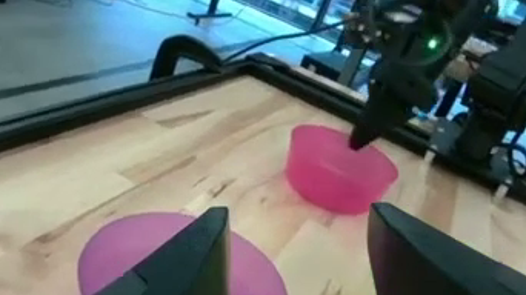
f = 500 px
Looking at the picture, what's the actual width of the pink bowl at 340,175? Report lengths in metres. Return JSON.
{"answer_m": 0.103}
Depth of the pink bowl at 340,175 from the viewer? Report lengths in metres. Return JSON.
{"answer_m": 0.480}
